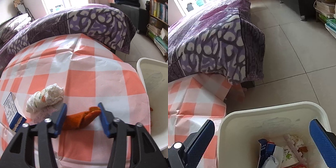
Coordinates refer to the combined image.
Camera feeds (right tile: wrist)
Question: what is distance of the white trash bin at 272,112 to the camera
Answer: 23.3 cm

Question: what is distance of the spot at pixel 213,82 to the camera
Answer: 45.2 cm

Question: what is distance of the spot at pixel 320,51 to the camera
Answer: 61.6 cm

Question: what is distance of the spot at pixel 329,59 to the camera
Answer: 56.2 cm

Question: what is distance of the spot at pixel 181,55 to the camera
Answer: 40.2 cm

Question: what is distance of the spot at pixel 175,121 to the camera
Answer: 28.4 cm

